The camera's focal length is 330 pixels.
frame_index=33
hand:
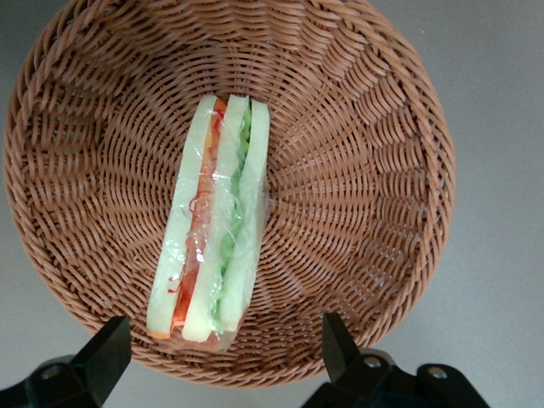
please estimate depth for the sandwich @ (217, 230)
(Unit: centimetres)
17.3cm
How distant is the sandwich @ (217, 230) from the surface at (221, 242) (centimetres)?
0.7cm
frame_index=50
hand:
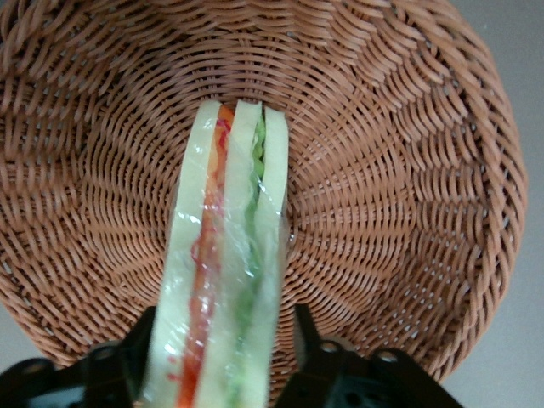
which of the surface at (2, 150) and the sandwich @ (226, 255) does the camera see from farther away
the surface at (2, 150)
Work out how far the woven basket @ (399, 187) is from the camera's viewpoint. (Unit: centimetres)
19.7cm
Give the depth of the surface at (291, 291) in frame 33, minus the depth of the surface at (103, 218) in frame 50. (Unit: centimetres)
5.8cm
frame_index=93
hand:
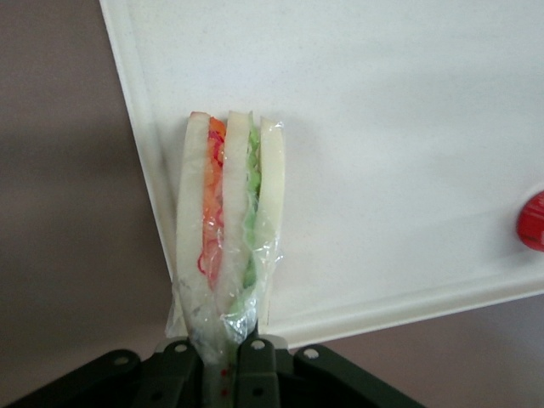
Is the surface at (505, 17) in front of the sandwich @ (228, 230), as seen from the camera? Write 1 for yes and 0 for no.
0
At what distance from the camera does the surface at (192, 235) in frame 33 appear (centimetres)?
17.0cm
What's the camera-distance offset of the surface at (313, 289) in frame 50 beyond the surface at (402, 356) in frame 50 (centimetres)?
11.6cm
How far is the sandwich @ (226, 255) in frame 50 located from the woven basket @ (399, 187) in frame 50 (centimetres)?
11.7cm
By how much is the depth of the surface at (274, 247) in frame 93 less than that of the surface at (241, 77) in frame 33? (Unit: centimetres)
9.3cm
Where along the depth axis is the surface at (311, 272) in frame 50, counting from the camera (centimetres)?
21.7cm
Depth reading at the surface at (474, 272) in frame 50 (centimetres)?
16.8cm
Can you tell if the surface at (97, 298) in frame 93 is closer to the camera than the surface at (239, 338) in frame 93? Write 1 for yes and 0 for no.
0
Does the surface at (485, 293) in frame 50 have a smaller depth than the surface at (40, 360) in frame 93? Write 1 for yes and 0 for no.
1
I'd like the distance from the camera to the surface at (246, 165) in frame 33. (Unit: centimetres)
19.7cm
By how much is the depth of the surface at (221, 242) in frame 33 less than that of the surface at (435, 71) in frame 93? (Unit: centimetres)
3.7cm
